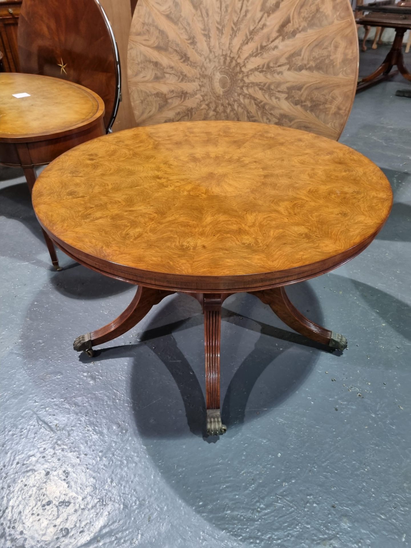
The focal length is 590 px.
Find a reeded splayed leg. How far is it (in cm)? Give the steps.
Position in the image: (213, 362)
Edge pixels: (212, 294), (214, 435)
Apparent size = sqrt((214 - 212)^2 + (435 - 294)^2) = 141 px
Physical size: about 47.0 cm
Distance from the camera = focal length * physical size / apparent size = 590 * 47.0 / 141 = 196.7 cm
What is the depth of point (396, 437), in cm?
198.5
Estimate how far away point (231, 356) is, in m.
2.29
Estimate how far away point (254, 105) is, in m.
2.59
